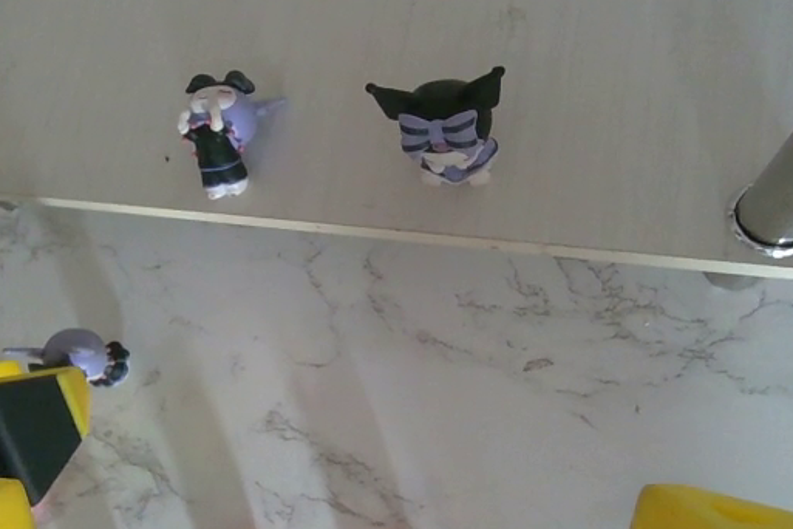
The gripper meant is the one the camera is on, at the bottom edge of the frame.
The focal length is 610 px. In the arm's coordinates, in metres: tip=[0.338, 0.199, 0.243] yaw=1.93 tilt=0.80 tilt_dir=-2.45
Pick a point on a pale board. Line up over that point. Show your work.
Pale board: at (653, 30)
Spot straight below the gripper: (481, 487)
Offset right in the image ≈ 0.094 m
Offset up in the image ≈ 0.188 m
Image right, in the arm's axes = (cos(yaw), sin(yaw)) = (cos(1.93), sin(1.93)) = (-0.352, 0.936)
Image up, in the arm's axes = (-sin(yaw), cos(yaw)) = (-0.936, -0.352)
Move = offset right * image right + offset up * image up = 0.094 * (-0.352, 0.936) + 0.188 * (-0.936, -0.352) = (-0.209, 0.022) m
New position = tip + move = (0.338, 0.199) + (-0.209, 0.022) = (0.129, 0.221) m
Length of the move = sqrt((-0.209)^2 + 0.022^2) = 0.210 m
Lined up to begin with (within 0.02 m)? 0.210 >= 0.02, so no
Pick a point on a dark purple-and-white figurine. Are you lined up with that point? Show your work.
Dark purple-and-white figurine: at (74, 347)
Spot straight below the gripper: (481, 487)
Offset right in the image ≈ -0.211 m
Offset up in the image ≈ 0.073 m
Image right, in the arm's axes = (cos(yaw), sin(yaw)) = (cos(1.93), sin(1.93)) = (-0.352, 0.936)
Image up, in the arm's axes = (-sin(yaw), cos(yaw)) = (-0.936, -0.352)
Move = offset right * image right + offset up * image up = -0.211 * (-0.352, 0.936) + 0.073 * (-0.936, -0.352) = (0.006, -0.223) m
New position = tip + move = (0.338, 0.199) + (0.006, -0.223) = (0.344, -0.024) m
Length of the move = sqrt(0.006^2 + (-0.223)^2) = 0.223 m
Lined up (within 0.02 m)? 0.223 >= 0.02, so no
